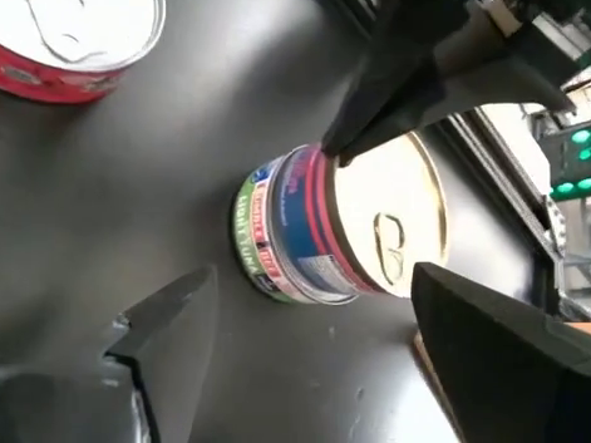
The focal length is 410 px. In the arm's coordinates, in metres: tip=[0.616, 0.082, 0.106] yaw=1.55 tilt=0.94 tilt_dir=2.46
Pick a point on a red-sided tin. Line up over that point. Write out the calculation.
Red-sided tin: at (47, 35)
Going straight down, the gripper lands at: (149, 314)
Error right in the picture ≈ -0.066 m
Error up in the picture ≈ 0.088 m
Picture right, in the arm's axes = (cos(yaw), sin(yaw)) = (cos(1.55), sin(1.55)) = (0.021, 1.000)
Picture up, in the arm's axes = (-sin(yaw), cos(yaw)) = (-1.000, 0.021)
Move = error right * picture right + error up * picture up = -0.066 * (0.021, 1.000) + 0.088 * (-1.000, 0.021) = (-0.089, -0.064) m
Target = tip + move = (0.616, 0.082) + (-0.089, -0.064) = (0.527, 0.018) m
Distance to move = sqrt((-0.089)^2 + (-0.064)^2) = 0.110 m
Lined up to begin with (within 0.02 m)? 0.110 >= 0.02, so no
